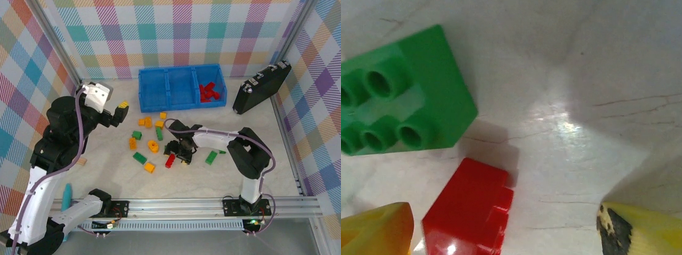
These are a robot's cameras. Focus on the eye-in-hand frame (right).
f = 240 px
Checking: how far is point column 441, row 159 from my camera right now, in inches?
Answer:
4.1 inches
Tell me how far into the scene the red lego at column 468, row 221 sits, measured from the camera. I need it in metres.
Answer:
0.078 metres
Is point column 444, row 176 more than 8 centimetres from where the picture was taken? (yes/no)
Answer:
yes
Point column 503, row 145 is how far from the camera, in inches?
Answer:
3.5 inches
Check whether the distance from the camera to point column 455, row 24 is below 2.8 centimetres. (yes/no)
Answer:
no
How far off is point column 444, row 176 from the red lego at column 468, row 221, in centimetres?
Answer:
3.8 centimetres
